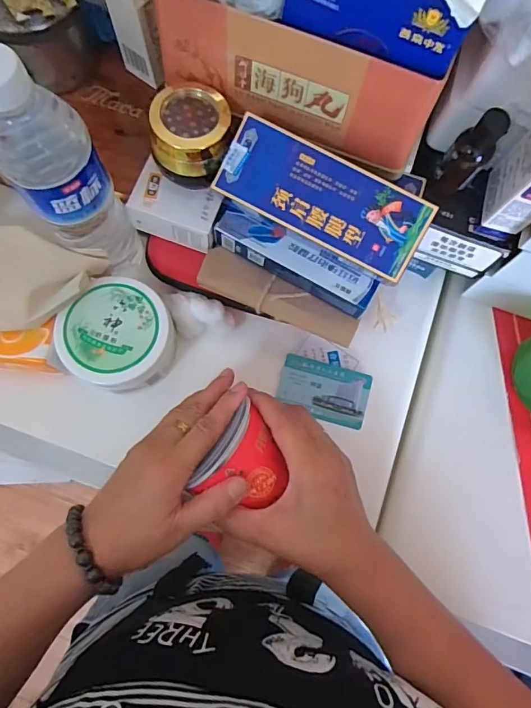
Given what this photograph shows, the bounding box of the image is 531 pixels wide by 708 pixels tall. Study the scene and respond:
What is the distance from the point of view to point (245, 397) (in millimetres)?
328

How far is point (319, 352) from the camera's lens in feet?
1.428

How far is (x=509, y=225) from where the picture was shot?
0.357 m

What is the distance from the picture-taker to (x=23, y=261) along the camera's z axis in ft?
1.204

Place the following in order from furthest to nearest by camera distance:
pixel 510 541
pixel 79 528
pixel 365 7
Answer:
pixel 510 541 → pixel 79 528 → pixel 365 7

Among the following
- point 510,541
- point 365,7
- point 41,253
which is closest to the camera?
point 365,7

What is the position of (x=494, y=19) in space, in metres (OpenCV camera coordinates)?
(0.149, -0.218, 0.291)

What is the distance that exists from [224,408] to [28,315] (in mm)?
179

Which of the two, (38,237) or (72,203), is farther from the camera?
(38,237)

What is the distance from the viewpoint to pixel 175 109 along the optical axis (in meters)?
0.331

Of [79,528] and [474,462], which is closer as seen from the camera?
[79,528]

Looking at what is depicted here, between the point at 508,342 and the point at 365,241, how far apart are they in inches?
8.83

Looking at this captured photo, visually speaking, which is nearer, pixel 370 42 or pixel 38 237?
pixel 370 42

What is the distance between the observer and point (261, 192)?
0.324 meters

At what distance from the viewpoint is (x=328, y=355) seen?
0.435 m

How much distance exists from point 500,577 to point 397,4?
0.448 m

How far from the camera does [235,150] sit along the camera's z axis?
324 millimetres

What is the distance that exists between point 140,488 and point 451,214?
0.329 meters

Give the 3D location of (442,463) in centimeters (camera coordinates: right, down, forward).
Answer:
(16.8, 10.4, 42.5)

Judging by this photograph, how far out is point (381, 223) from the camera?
1.044ft

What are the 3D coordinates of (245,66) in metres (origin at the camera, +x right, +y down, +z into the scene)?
(-0.015, -0.205, 0.319)

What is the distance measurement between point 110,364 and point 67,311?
0.059 m

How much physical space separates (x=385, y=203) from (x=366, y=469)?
0.234m
